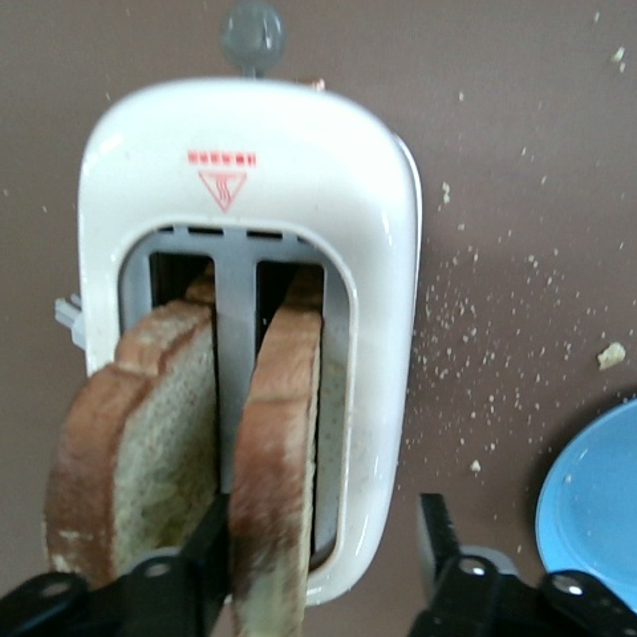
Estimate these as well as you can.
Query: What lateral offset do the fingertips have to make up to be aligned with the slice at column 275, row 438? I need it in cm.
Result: 1.2 cm to the left.
